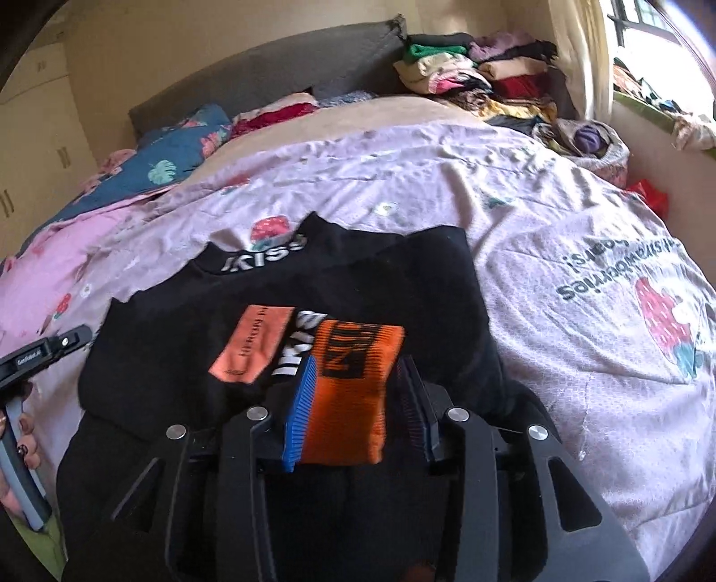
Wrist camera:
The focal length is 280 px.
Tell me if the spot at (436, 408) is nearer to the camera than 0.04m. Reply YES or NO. NO
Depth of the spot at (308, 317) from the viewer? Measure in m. 0.186m or so.
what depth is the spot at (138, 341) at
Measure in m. 0.201m, roughly.
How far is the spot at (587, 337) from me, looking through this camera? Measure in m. Its depth is about 0.142m.
